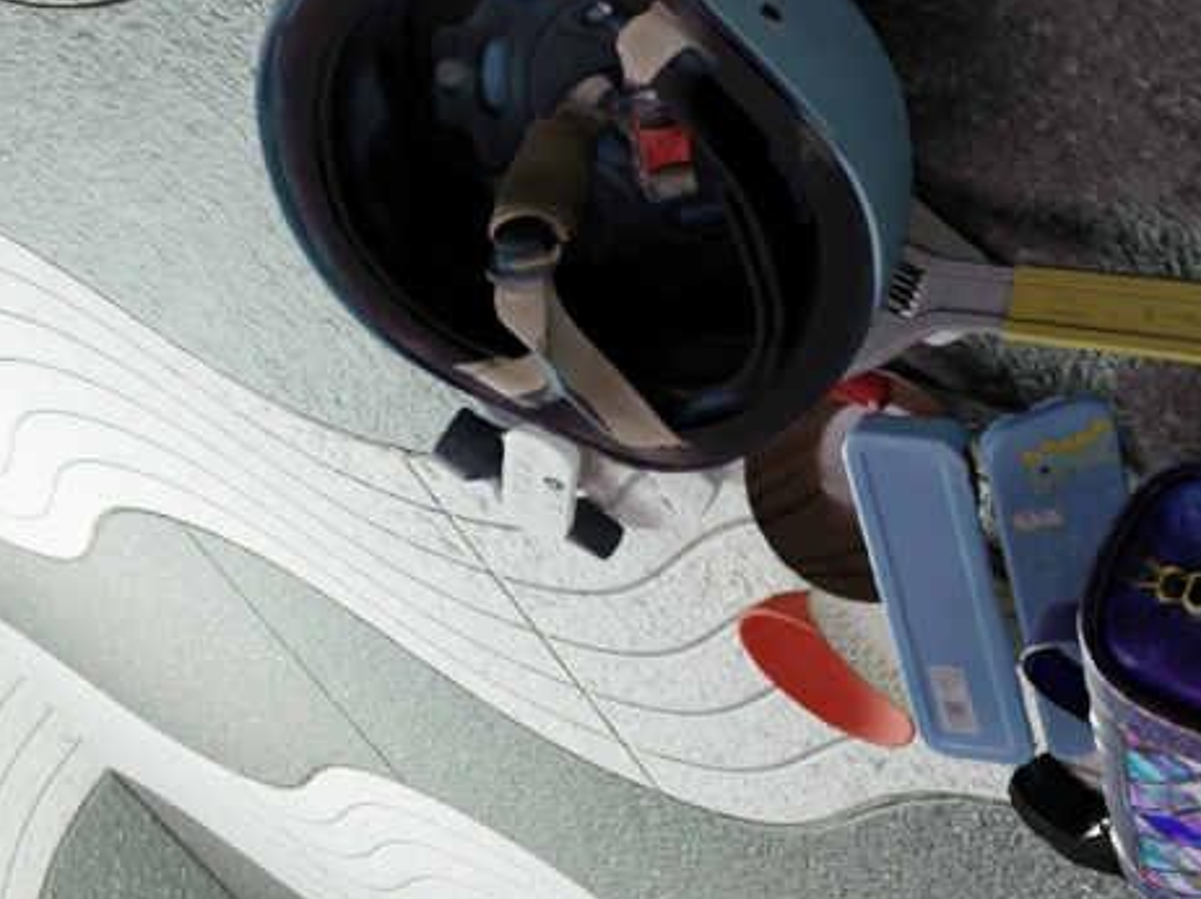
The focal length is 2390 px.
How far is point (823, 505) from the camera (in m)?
1.135
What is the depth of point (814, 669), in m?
1.365
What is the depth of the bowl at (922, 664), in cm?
121.7
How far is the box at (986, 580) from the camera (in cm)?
108.9
